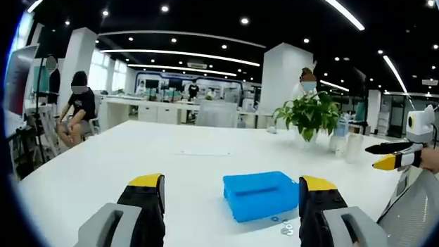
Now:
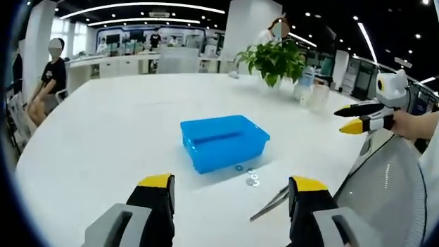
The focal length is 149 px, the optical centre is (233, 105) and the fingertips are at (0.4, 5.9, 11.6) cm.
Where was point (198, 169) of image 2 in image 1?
[237, 219]
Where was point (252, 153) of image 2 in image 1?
[287, 206]
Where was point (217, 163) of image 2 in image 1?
[255, 214]
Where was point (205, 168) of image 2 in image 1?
[244, 218]
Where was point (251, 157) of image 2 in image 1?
[287, 209]
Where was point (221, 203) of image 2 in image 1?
out of view
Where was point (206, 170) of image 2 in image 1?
[244, 220]
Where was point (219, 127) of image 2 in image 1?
[258, 182]
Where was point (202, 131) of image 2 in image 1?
[243, 185]
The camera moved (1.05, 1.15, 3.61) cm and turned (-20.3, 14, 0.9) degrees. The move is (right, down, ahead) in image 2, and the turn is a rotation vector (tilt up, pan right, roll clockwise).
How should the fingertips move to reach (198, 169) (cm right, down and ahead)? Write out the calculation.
Match in image 1: (237, 219)
Lens distortion: too large to triangulate
Depth by eye ≈ 24.6 cm
Right of the camera ≈ -6.3 cm
Down from the camera ≈ 11.6 cm
From the fingertips = (right, down, depth) − fingertips = (-6.3, 11.6, 24.6) − (0.4, 5.9, 11.6) = (-6.7, 5.7, 13.0) cm
Between the fingers? no
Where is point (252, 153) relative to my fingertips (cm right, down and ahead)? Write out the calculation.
Match in image 1: (287, 206)
Lens distortion: too large to triangulate
Depth by eye ≈ 30.3 cm
Right of the camera ≈ 4.0 cm
Down from the camera ≈ 10.2 cm
From the fingertips = (right, down, depth) − fingertips = (4.0, 10.2, 30.3) − (0.4, 5.9, 11.6) = (3.6, 4.3, 18.7) cm
Between the fingers? no
